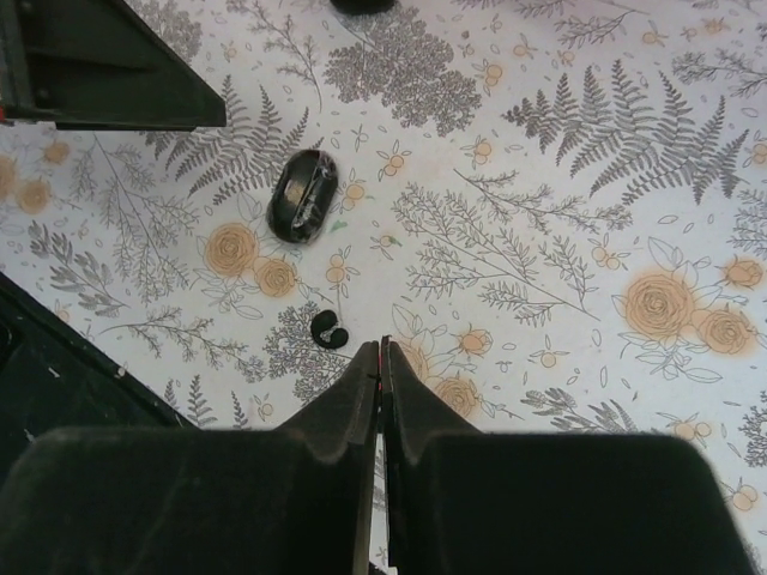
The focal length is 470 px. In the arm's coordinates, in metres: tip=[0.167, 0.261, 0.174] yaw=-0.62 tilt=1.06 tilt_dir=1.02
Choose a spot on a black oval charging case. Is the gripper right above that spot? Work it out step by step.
Black oval charging case: at (307, 185)
Going straight down, the gripper lands at: (418, 368)
Offset right in the picture ≈ -0.070 m
Offset up in the picture ≈ 0.120 m
Picture right, in the arm's axes = (cos(yaw), sin(yaw)) = (cos(-0.62), sin(-0.62)) = (0.814, -0.581)
Picture up, in the arm's axes = (-sin(yaw), cos(yaw)) = (0.581, 0.814)
Move = offset right * picture right + offset up * picture up = -0.070 * (0.814, -0.581) + 0.120 * (0.581, 0.814) = (0.013, 0.138) m
Target = tip + move = (0.167, 0.261) + (0.013, 0.138) = (0.180, 0.399) m
Distance to move = sqrt(0.013^2 + 0.138^2) = 0.139 m
Lined up (within 0.02 m)? 0.139 >= 0.02, so no
